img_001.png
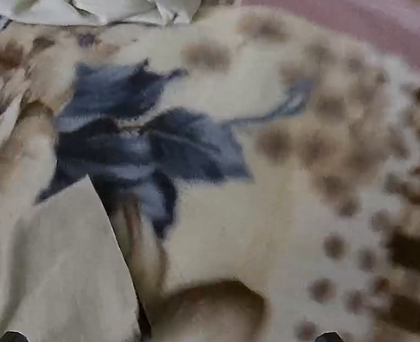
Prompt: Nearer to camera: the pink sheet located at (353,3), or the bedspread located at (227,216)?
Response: bedspread

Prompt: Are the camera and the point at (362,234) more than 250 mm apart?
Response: No

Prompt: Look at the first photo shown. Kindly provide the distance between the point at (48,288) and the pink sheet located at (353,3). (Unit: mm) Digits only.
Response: 272

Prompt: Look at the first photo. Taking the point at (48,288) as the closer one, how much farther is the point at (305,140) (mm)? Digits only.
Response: 30

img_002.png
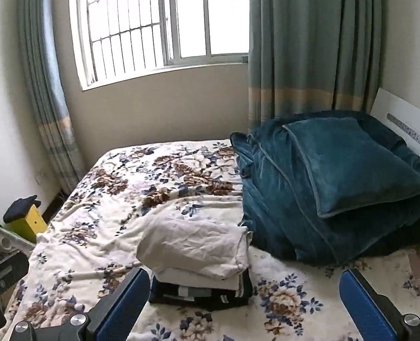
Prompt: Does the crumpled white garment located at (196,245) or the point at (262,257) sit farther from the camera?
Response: point at (262,257)

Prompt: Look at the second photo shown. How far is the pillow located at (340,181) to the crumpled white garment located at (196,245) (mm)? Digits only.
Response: 523

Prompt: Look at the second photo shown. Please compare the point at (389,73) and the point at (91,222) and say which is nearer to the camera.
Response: point at (91,222)

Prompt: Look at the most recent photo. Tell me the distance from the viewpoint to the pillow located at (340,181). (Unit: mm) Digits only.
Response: 701

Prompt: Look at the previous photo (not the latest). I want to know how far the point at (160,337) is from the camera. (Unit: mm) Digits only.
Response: 151

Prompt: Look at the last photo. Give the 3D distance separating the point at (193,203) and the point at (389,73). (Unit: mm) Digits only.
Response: 1567

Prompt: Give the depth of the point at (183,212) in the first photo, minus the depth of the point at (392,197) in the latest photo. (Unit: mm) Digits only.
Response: -432

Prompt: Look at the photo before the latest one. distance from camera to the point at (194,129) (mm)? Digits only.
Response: 184

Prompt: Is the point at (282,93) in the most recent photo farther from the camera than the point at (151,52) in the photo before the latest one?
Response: Yes

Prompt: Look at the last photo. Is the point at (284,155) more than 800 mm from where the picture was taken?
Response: Yes

